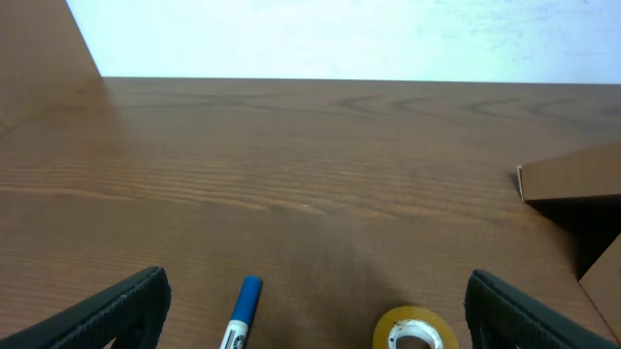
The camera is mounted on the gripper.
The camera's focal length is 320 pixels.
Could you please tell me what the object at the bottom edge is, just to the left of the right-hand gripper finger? A yellow roll of tape
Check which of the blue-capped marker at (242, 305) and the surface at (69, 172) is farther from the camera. The surface at (69, 172)
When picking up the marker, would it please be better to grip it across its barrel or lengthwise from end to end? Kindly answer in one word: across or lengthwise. Across
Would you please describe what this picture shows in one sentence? Two dark gripper fingers reach over a brown wood-grain surface with a blue-capped marker and a yellow roll of tape near the bottom edge, and part of a brown cardboard box on the right.
